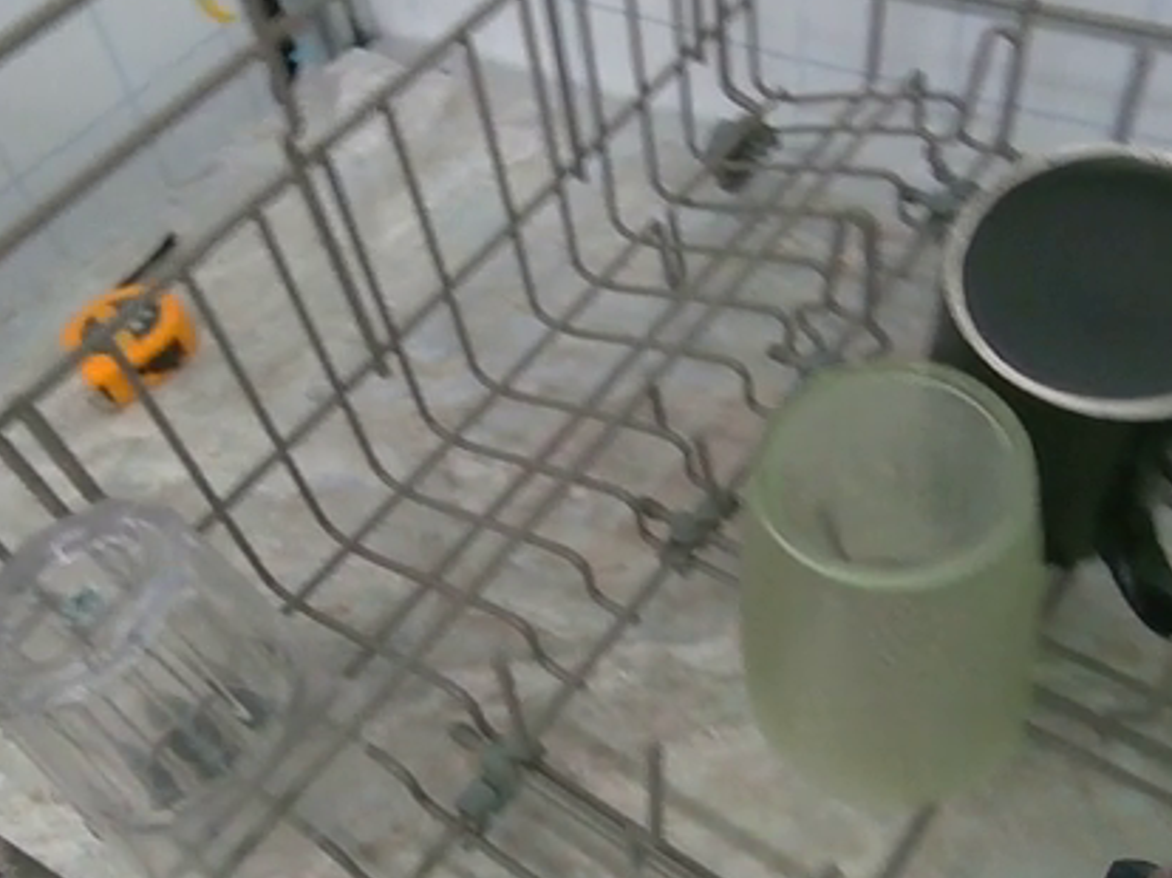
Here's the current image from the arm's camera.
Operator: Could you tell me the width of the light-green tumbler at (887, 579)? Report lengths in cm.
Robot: 6.7 cm
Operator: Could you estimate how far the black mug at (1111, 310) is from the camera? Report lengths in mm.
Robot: 269 mm
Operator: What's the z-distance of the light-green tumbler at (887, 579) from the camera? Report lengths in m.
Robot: 0.222 m
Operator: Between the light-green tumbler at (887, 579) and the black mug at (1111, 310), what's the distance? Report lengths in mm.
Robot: 106 mm
